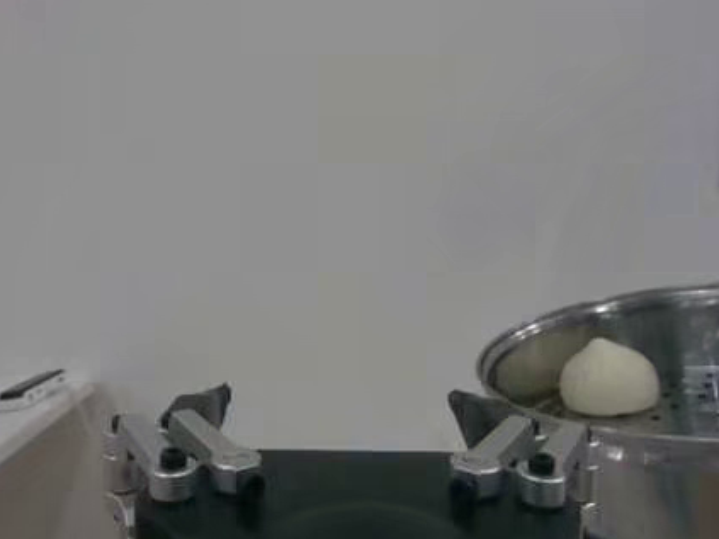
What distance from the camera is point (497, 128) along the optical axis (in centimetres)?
67.4

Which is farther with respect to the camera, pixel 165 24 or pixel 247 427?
pixel 247 427

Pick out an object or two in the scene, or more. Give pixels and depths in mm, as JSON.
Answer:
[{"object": "baozi", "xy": [605, 376], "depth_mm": 466}]

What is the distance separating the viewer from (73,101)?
684 millimetres

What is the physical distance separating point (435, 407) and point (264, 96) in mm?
447

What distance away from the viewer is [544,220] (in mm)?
688

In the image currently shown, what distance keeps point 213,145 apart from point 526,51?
0.390 metres

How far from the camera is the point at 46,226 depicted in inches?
27.76

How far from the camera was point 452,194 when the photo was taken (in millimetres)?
688

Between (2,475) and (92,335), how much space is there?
0.796ft

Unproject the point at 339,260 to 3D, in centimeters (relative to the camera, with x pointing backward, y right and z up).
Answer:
(-70.4, -2.7, 1.1)

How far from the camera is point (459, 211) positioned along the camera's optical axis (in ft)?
2.267

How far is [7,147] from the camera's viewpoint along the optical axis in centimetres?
69.3

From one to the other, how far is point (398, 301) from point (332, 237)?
116 mm

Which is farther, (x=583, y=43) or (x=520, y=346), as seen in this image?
(x=583, y=43)

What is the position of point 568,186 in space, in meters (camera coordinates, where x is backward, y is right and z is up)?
(-0.681, 0.247, 0.099)

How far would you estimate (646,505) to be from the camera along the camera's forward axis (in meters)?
0.295

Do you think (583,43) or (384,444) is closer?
(583,43)
